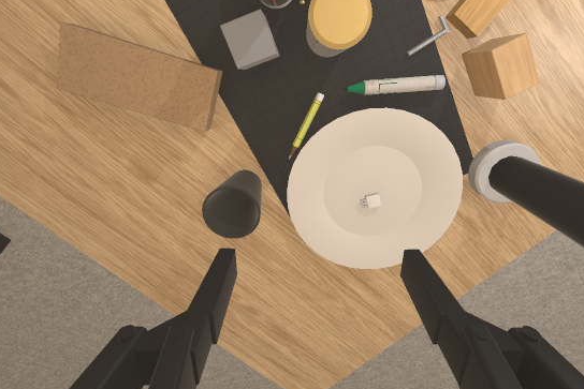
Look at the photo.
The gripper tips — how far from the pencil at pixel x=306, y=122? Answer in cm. 27.7
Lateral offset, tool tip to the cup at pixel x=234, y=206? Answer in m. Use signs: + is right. -0.102
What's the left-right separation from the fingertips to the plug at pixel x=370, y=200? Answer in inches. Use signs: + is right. +3.8
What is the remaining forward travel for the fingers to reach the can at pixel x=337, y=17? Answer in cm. 15.4
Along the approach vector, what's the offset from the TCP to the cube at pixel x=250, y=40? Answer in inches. 9.5
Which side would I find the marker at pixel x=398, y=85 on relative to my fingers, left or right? right
